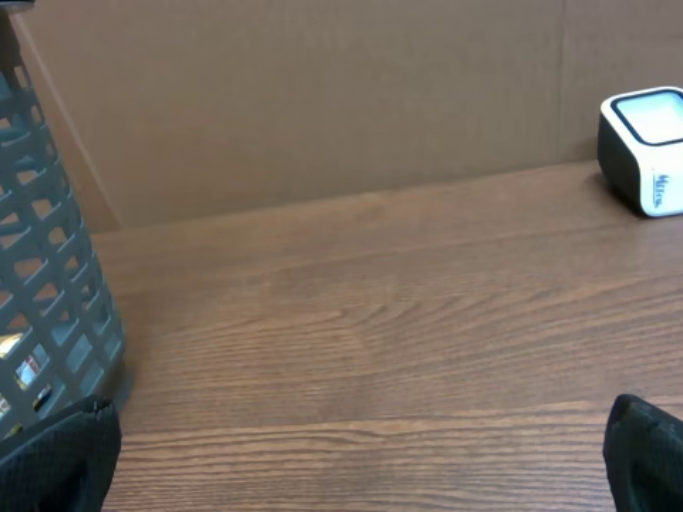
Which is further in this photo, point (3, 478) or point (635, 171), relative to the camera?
point (635, 171)

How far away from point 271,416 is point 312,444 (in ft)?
0.138

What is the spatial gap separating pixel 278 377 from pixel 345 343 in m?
0.059

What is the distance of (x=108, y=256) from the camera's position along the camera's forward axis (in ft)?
2.060

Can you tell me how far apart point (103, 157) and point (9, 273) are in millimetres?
506

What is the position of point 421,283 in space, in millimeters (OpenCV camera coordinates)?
(74, 26, 423)

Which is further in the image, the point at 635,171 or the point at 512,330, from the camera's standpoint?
the point at 635,171

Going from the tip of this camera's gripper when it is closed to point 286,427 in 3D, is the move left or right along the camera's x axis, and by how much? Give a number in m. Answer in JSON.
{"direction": "left", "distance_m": 0.039}

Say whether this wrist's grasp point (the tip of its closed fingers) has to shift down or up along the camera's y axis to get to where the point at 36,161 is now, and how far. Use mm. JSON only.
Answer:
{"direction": "up", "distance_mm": 92}

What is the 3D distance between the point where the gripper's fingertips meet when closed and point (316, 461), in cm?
21.1

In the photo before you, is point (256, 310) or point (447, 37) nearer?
point (256, 310)

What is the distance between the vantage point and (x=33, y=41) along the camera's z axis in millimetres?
630

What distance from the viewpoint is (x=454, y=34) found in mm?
534

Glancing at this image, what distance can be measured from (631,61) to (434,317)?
0.400 metres

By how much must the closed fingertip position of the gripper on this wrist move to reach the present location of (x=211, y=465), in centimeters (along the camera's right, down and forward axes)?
(-8.6, 10.1, 20.4)

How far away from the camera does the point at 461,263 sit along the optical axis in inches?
17.22

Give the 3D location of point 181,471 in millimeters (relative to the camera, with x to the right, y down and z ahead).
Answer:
(-103, 139, 299)

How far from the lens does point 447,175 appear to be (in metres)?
0.620

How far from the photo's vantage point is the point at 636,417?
0.083 m

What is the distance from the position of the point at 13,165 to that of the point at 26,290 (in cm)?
7.2

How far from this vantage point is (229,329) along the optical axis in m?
0.424

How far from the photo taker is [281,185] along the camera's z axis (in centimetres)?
67.1

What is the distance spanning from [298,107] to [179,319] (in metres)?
0.316

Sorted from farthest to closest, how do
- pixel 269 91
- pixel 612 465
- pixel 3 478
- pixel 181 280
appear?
1. pixel 269 91
2. pixel 181 280
3. pixel 612 465
4. pixel 3 478

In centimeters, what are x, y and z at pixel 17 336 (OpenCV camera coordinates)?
(-18.6, 4.6, 26.8)

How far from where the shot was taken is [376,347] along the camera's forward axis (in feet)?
1.186

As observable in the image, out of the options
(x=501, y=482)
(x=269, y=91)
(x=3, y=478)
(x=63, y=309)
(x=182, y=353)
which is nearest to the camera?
(x=3, y=478)
